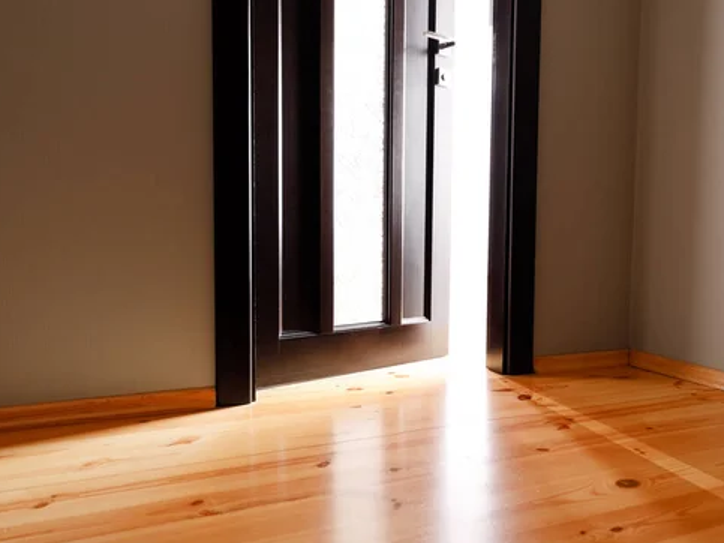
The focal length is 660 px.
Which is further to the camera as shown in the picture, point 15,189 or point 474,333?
point 474,333

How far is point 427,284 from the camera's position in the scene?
2.27 m

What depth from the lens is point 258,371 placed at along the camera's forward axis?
1.92 m

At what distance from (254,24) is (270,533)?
4.37ft

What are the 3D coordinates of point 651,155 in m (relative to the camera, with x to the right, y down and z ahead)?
(0.97, -0.39, 2.21)

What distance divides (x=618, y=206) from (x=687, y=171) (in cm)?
25

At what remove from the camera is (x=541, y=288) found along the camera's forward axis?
217cm

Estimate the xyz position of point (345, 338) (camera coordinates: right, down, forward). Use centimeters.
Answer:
(-5, 21, 209)

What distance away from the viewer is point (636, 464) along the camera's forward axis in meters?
1.32

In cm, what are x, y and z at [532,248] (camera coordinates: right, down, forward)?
(55, -8, 213)

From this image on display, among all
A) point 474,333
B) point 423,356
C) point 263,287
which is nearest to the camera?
point 263,287

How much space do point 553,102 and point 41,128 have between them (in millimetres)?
1500

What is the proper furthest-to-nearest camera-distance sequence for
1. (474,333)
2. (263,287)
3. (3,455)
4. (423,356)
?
(474,333) > (423,356) > (263,287) > (3,455)

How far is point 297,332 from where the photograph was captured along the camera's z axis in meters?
2.01

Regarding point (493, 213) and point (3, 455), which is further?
point (493, 213)

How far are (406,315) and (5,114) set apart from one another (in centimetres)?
130

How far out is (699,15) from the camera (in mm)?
2020

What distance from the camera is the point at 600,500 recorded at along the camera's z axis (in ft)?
3.76

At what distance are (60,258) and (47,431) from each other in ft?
1.32

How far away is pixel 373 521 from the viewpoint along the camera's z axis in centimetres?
107

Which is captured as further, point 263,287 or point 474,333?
point 474,333

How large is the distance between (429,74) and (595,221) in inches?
29.4

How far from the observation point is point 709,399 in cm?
183
